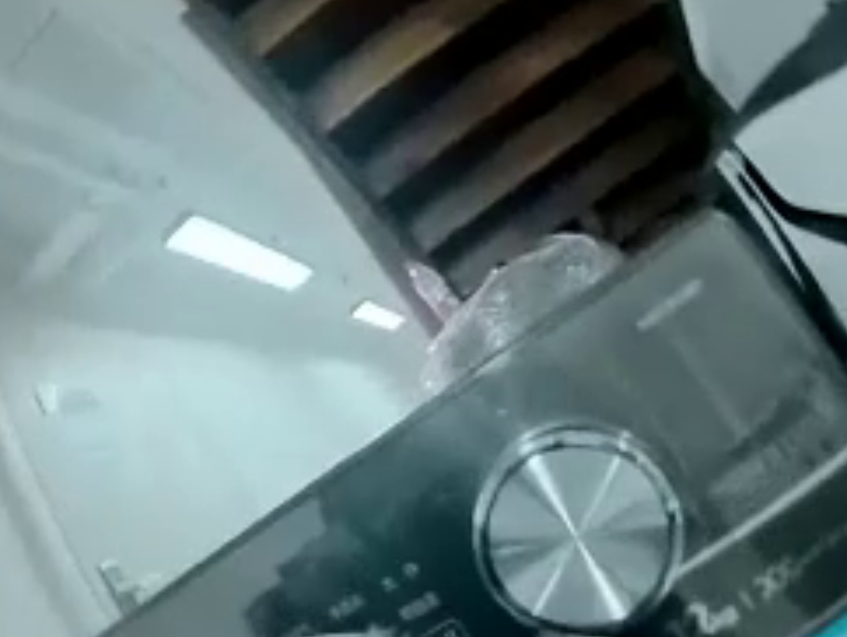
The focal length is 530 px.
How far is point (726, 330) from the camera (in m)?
0.161
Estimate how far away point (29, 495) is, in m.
1.348
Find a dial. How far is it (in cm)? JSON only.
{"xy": [575, 530], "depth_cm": 15.2}
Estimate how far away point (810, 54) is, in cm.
77.7
